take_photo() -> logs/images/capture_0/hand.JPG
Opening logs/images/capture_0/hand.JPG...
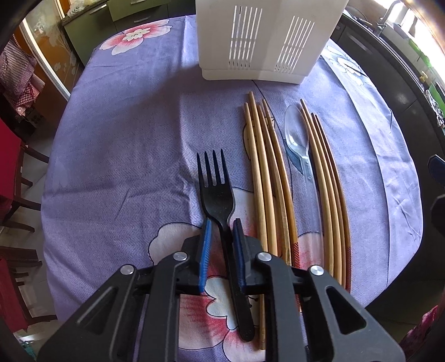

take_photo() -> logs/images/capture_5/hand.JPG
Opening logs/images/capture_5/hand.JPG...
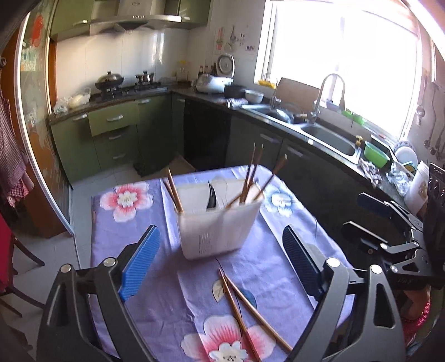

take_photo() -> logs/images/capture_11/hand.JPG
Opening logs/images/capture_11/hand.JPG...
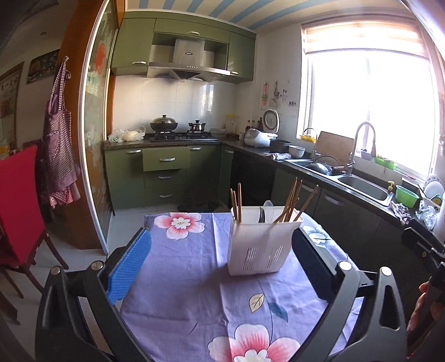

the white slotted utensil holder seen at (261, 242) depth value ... 0.313 meters
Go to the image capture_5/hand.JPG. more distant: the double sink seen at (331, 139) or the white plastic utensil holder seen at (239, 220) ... the double sink
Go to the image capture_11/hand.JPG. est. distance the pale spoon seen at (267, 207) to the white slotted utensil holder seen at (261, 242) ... 0.076 meters
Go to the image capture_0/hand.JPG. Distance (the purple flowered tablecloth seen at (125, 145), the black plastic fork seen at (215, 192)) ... 0.099 meters
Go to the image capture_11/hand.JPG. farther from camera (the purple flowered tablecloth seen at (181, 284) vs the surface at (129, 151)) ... the surface at (129, 151)
